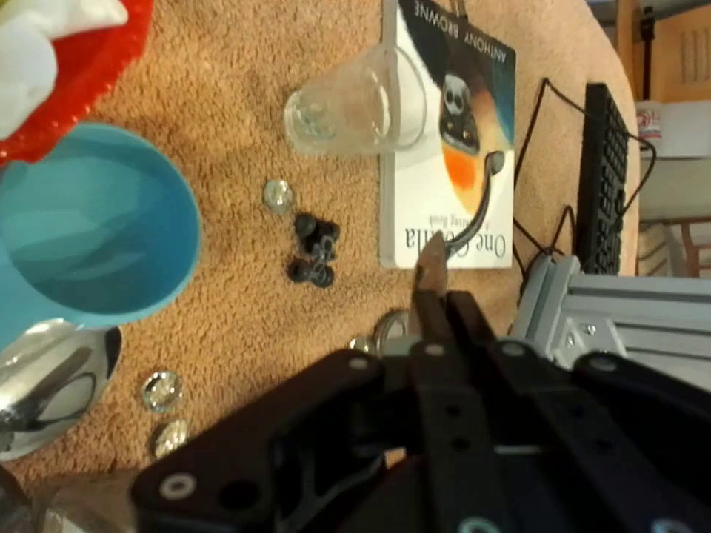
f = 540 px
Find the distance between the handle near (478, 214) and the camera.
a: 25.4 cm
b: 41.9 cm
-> b
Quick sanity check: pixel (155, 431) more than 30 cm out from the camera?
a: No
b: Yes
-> a
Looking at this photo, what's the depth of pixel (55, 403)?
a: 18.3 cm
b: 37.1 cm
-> a
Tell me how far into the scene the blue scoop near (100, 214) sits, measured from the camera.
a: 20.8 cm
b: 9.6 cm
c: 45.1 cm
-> a
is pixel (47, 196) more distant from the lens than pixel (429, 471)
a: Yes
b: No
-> a
